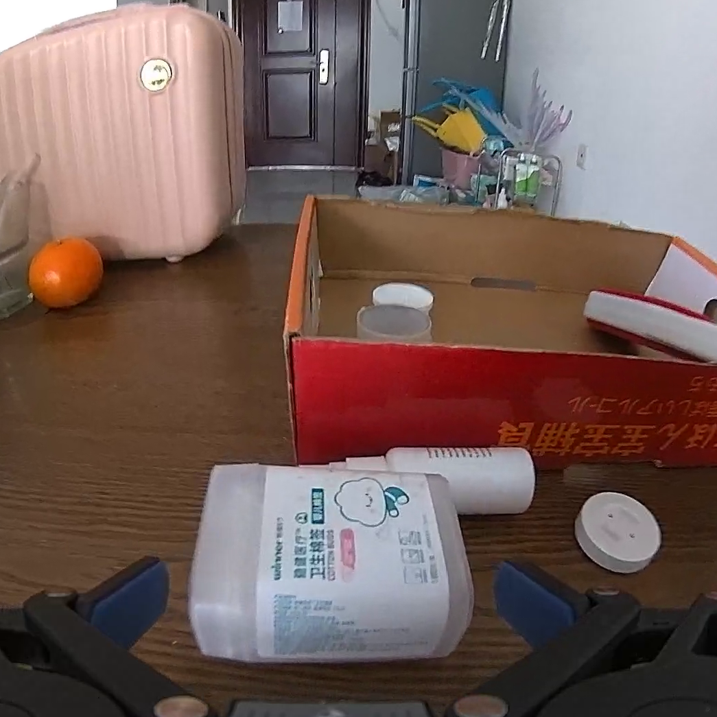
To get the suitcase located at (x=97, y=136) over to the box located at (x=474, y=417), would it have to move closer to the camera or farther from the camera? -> closer
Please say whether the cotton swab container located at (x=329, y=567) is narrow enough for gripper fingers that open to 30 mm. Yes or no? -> no
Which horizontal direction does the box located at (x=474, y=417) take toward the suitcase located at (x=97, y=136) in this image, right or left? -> left
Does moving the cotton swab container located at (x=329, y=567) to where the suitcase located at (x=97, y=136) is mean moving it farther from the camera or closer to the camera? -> farther
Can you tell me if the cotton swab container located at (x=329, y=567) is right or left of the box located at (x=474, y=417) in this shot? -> left
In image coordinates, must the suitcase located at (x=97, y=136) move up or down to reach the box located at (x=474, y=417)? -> down
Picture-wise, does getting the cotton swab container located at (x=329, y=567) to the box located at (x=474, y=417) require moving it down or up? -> up
